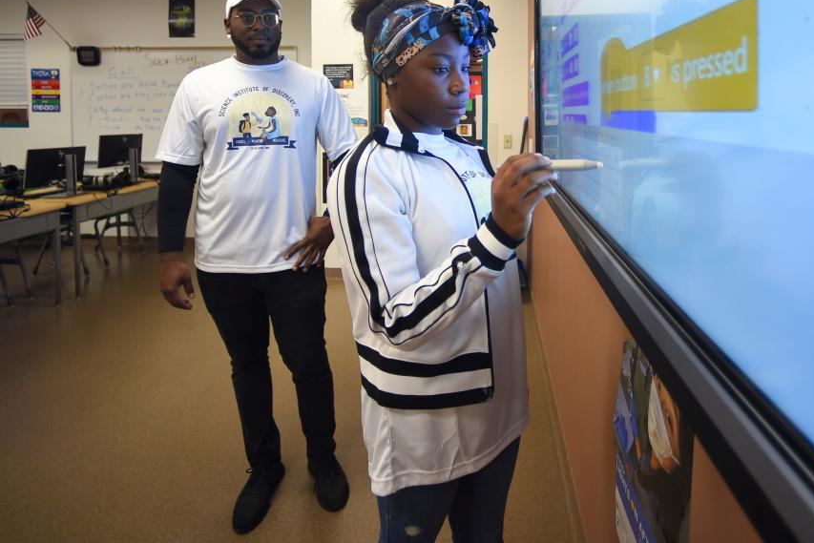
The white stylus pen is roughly two centimetres across.
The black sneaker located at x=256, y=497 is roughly eleven centimetres across.
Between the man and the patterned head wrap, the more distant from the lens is the man.
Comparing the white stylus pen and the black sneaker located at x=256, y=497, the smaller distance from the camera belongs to the white stylus pen.
